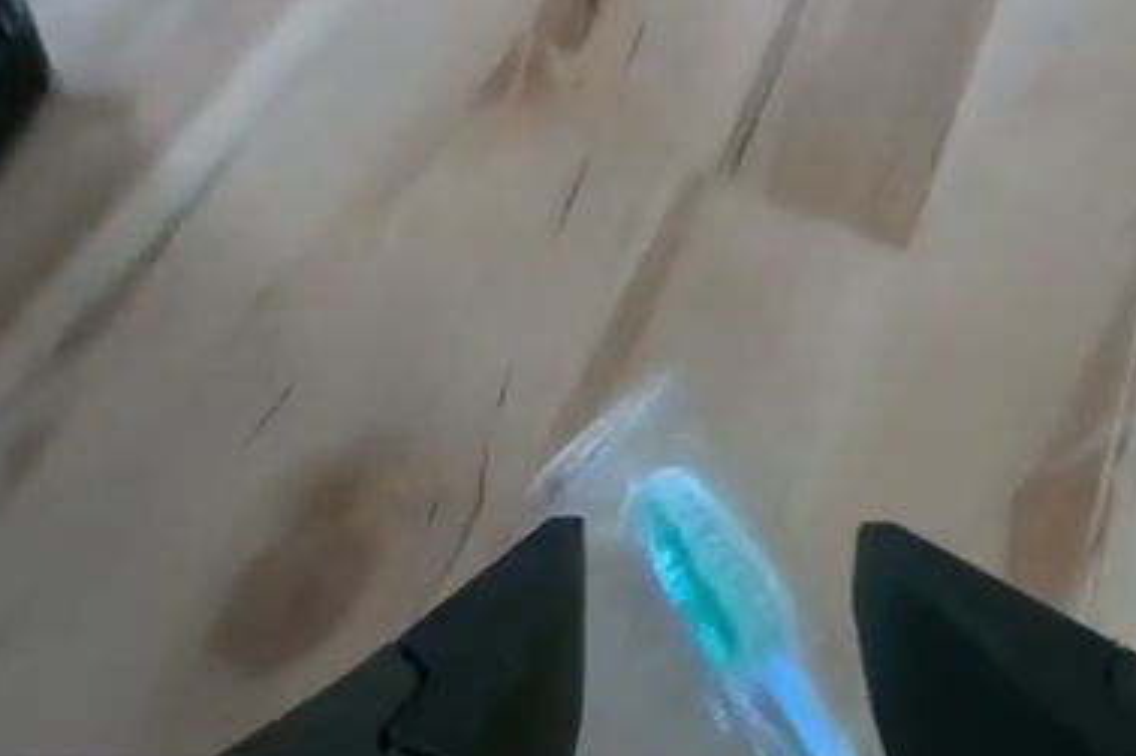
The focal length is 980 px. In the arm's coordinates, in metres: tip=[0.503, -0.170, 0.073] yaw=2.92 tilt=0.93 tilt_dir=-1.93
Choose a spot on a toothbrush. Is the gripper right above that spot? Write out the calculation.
Toothbrush: at (745, 643)
Spot straight below the gripper: (641, 682)
Gap right in the picture ≈ 0.014 m
Gap up in the picture ≈ 0.004 m
Picture right, in the arm's axes = (cos(yaw), sin(yaw)) = (cos(2.92), sin(2.92)) = (-0.976, 0.220)
Picture up, in the arm's axes = (-sin(yaw), cos(yaw)) = (-0.220, -0.976)
Move = gap right × picture right + gap up × picture up = 0.014 × (-0.976, 0.220) + 0.004 × (-0.220, -0.976) = (-0.015, -0.001) m
New position = tip + move = (0.503, -0.170) + (-0.015, -0.001) = (0.488, -0.171) m
Length of the move = √((-0.015)² + (-0.001)²) = 0.015 m
Lined up (within 0.02 m)? 0.015 < 0.02, so yes
